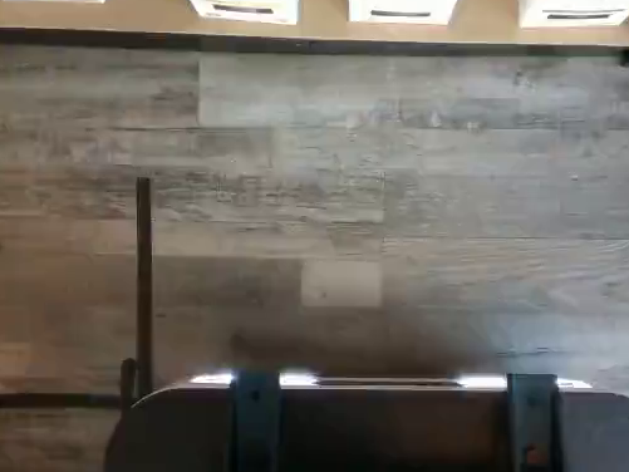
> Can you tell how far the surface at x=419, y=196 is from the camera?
0.994 m
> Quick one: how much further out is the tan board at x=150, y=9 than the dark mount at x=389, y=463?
0.306 m
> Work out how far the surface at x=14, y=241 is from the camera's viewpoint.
1.018 m
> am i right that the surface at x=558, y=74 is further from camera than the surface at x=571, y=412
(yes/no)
yes
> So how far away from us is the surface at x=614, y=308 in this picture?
0.972 m
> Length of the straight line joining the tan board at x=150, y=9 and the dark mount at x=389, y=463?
0.624 m
